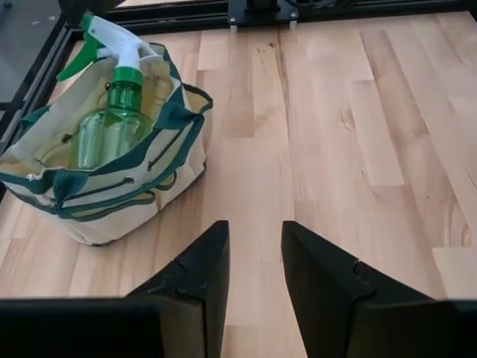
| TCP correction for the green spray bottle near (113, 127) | 117 mm left and 1 mm up |
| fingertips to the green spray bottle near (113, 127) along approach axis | 199 mm |
